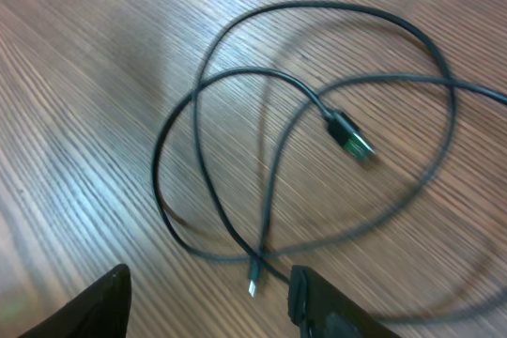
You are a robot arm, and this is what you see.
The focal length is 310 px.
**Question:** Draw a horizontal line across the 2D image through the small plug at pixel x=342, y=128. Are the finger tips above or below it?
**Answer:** The finger tips appear below the small plug at pixel x=342, y=128 in the 2D image.

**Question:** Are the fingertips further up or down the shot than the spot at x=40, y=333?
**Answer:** The fingertips are further up in the shot.

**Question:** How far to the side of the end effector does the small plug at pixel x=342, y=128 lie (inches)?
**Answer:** 3 in to the right, more or less.

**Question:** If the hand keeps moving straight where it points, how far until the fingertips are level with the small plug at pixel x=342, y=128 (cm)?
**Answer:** Roughly 10 cm.

